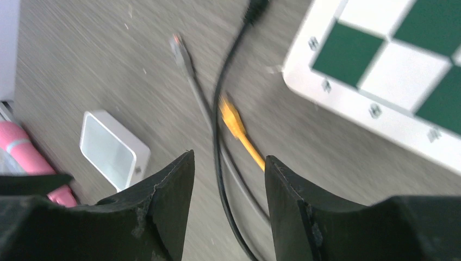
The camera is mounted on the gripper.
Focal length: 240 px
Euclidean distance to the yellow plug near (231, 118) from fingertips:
73 mm
